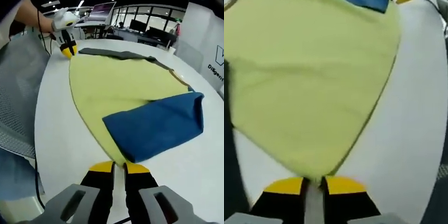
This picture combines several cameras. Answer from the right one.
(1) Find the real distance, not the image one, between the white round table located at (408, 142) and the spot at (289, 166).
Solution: ~11.0 cm
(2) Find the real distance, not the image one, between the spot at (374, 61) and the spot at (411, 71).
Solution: ~4.9 cm
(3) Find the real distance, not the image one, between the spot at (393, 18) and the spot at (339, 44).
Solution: ~13.2 cm
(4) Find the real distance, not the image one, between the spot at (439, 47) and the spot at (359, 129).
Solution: ~21.0 cm
